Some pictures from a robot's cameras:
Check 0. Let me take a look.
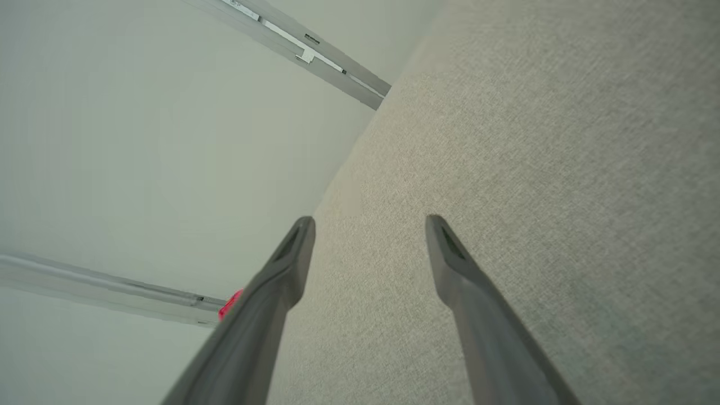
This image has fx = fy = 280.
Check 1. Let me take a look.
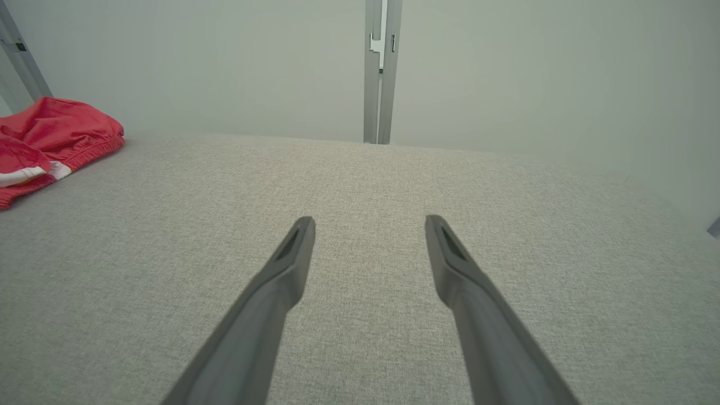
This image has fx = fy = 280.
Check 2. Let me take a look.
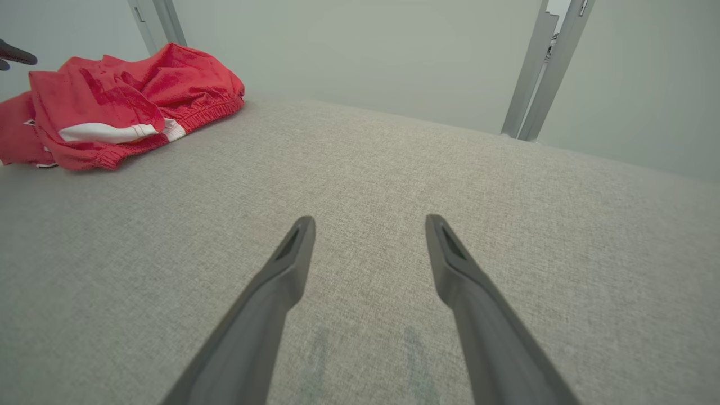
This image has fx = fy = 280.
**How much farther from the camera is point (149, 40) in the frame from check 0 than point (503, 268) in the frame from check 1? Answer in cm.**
35.6

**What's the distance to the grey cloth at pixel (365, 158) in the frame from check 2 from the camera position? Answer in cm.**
28.1

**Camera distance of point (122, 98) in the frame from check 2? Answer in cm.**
30.4

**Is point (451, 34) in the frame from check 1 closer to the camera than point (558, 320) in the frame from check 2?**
no

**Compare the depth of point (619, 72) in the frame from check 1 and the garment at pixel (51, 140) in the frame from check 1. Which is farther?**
point (619, 72) in the frame from check 1

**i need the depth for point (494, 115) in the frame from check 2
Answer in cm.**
59.7

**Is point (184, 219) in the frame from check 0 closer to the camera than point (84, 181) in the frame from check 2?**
no

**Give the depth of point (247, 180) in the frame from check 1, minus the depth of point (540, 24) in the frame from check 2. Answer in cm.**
-13.0

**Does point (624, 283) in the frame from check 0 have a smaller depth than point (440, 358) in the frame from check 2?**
yes

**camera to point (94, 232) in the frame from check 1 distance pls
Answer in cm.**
26.8

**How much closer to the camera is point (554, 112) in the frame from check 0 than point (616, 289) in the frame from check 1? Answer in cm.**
7.0

